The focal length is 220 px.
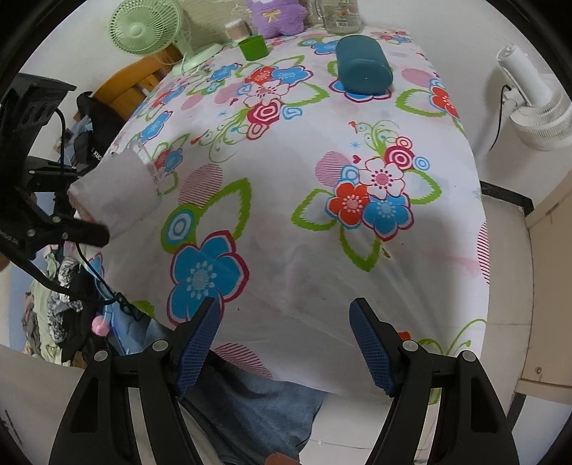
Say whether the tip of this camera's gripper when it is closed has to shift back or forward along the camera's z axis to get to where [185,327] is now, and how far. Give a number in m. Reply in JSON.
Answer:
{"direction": "back", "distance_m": 0.044}

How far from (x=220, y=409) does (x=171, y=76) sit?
0.830m

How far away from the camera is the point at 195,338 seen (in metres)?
0.082

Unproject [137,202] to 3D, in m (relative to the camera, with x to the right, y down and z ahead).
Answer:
(-0.121, -0.034, 0.150)

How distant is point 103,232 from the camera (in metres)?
0.127

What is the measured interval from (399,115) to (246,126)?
0.178 m

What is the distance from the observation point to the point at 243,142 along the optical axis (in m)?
0.226

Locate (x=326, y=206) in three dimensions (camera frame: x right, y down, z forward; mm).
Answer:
(33, -30, 170)

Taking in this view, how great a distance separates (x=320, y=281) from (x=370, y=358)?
0.075 meters

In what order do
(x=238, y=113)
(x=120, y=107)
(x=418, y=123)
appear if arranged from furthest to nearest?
(x=120, y=107) → (x=238, y=113) → (x=418, y=123)

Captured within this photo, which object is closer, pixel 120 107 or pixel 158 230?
pixel 158 230

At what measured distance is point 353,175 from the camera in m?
0.172

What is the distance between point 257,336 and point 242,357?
0.069 ft

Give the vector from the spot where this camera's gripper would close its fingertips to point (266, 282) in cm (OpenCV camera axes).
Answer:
(-1.4, -0.8, 3.4)

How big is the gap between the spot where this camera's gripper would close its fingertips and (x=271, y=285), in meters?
0.035

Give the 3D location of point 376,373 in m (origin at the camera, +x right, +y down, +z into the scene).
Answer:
(0.039, 0.054, 0.075)

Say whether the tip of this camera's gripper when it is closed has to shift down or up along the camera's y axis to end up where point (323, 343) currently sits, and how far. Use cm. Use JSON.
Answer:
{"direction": "down", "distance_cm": 3.1}

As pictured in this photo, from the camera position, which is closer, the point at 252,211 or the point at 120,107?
the point at 252,211

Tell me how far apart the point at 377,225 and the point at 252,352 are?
0.133 metres

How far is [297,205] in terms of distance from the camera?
0.179 metres

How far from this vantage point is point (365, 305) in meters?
0.103

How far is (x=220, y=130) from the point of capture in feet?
0.815

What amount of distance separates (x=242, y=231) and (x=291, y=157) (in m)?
0.084

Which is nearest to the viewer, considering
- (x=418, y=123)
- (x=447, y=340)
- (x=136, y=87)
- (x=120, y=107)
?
(x=447, y=340)

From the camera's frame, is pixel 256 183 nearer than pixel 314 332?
No

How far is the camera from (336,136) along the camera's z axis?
0.636 ft

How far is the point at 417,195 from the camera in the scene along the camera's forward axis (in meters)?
0.153
